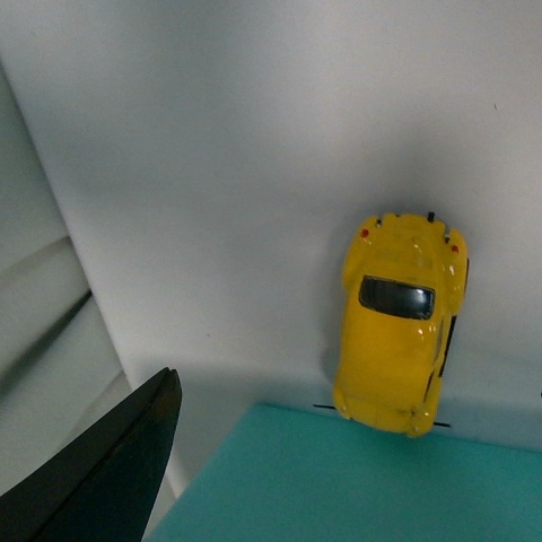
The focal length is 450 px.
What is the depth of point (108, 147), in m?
0.205
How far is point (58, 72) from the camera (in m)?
0.194
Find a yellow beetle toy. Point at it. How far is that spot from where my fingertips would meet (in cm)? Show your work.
Where the fingertips would meet: at (353, 372), depth: about 10.2 cm
Yellow beetle toy: at (403, 322), depth: about 15.4 cm
Forward = object depth - fingertip depth = 15.4 - 10.2 = 5.2 cm
Right of the fingertips: about 2.2 cm
Down from the fingertips: about -0.6 cm
Straight-line distance = sqrt(forward^2 + right^2 + down^2) = sqrt(5.2^2 + 2.2^2 + (-0.6)^2) = 5.7 cm
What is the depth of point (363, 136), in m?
0.171
